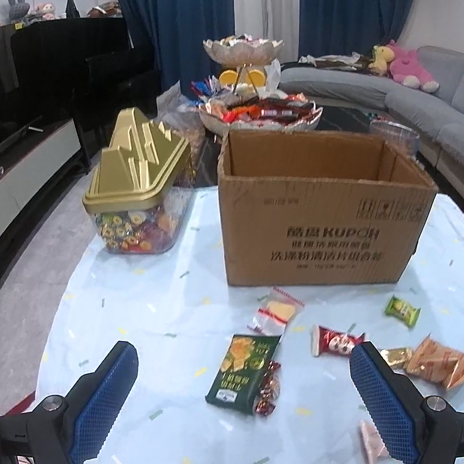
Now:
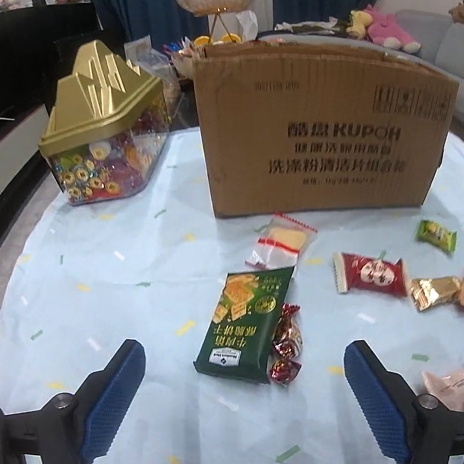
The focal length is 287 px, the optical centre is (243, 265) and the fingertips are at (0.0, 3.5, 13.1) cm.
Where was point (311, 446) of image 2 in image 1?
[277, 458]
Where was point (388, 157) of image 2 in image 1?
[367, 250]
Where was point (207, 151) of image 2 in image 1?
[225, 240]
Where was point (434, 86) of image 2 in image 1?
[412, 197]
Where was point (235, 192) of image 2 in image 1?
[244, 271]
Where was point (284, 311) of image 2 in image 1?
[270, 366]
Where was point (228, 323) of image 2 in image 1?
[230, 373]
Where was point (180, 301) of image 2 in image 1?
[197, 350]
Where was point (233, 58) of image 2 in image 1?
[248, 179]
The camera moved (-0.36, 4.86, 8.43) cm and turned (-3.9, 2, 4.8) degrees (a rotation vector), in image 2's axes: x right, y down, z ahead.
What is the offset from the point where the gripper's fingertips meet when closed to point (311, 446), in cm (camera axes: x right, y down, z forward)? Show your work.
Match in image 1: (277, 458)
Lens distortion: large, but it mostly cancels out here
With the camera's turn undone = (277, 458) rotated by (3.9, -2, -4.8) degrees = (280, 427)
Shift in x = 280 - 311 = -31 px
Pixels from centre = 280 - 243 = 37 px
Depth = (focal length * move right - pixels from centre * move ahead) / shift = (287 * (-0.36) - 37 * 8.43) / (-31) = (-103.32 - 311.91) / (-31) = -415.23 / (-31) = 13.4 cm
Right of the camera ~ 3.8 cm
Down from the camera ~ 10.1 cm
Offset = (right, down, depth) - fingertips = (3.8, 10.1, 13.4) - (0.0, 3.5, 13.1) = (3.8, 6.6, 0.3) cm
Between the fingers? no
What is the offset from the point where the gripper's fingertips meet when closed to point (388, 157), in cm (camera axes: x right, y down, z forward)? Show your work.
Match in image 1: (367, 250)
Lens distortion: too large to triangulate
Estimated depth ~ 22.4 cm
Right of the camera ~ 13.2 cm
Down from the camera ~ -9.9 cm
Offset = (right, down, depth) - fingertips = (13.2, -9.9, 22.4) - (0.0, 3.5, 13.1) = (13.2, -13.4, 9.3) cm
Between the fingers? no
